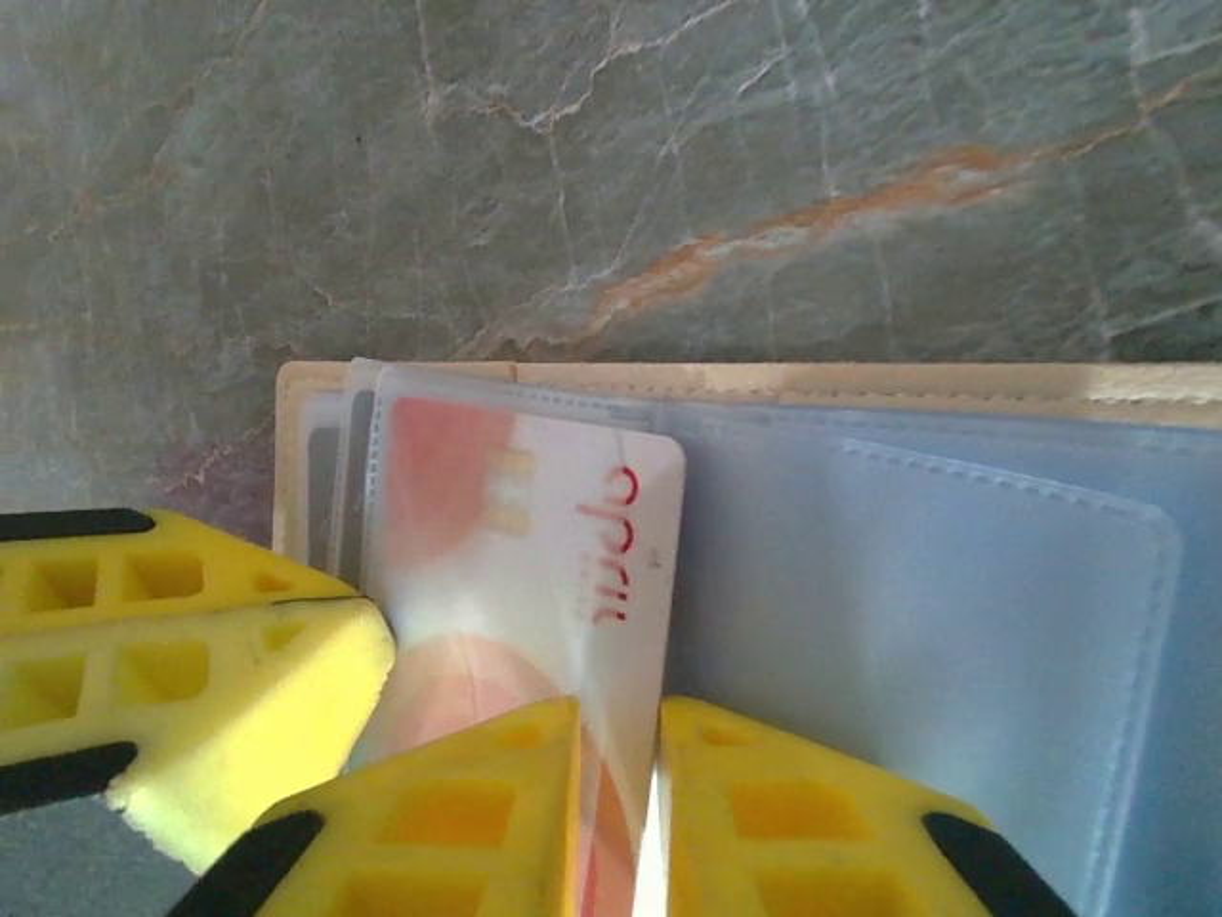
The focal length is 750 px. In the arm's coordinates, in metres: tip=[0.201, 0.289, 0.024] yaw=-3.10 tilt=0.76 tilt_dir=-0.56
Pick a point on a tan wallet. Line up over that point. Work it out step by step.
Tan wallet: pixel (1169, 392)
Spot straight below the gripper: (621, 733)
Error right in the image ≈ 0.054 m
Error up in the image ≈ 0.042 m
Image right, in the arm's axes = (cos(yaw), sin(yaw)) = (cos(-3.10), sin(-3.10)) = (-0.999, -0.042)
Image up, in the arm's axes = (-sin(yaw), cos(yaw)) = (0.042, -0.999)
Move = error right × image right + error up × image up = 0.054 × (-0.999, -0.042) + 0.042 × (0.042, -0.999) = (-0.052, -0.044) m
Goal = tip + move = (0.201, 0.289) + (-0.052, -0.044) = (0.149, 0.245) m
Distance to move = √((-0.052)² + (-0.044)²) = 0.068 m
Lined up already (within 0.02 m)? 0.068 ≥ 0.02, so no
